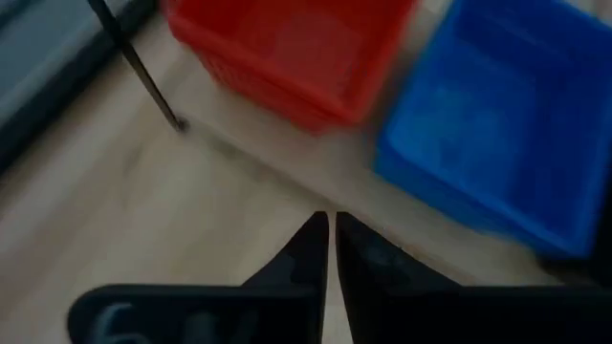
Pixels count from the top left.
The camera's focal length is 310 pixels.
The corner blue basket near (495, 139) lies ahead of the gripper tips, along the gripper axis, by 14 cm.
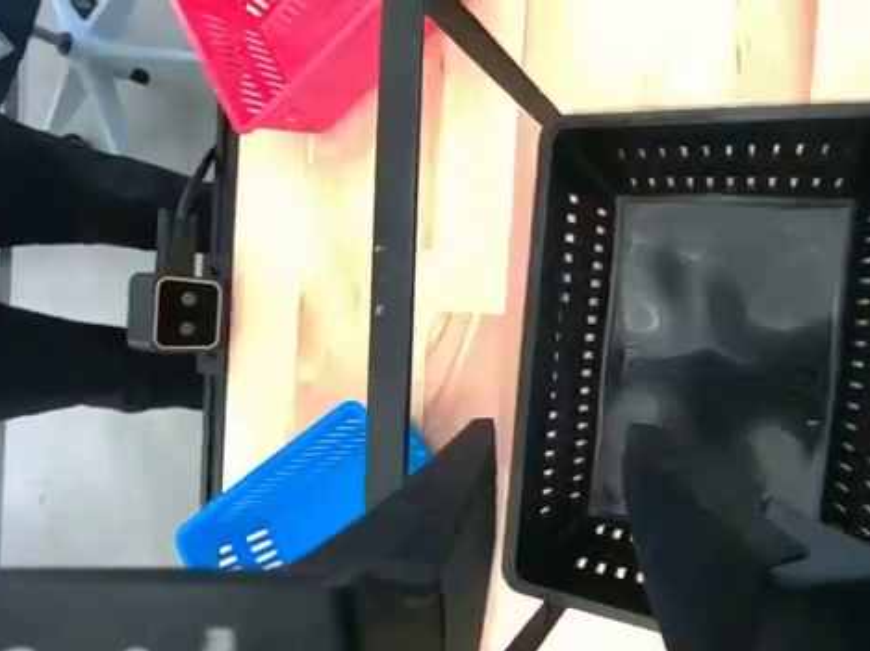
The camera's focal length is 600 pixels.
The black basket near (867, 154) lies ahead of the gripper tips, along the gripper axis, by 10 cm.
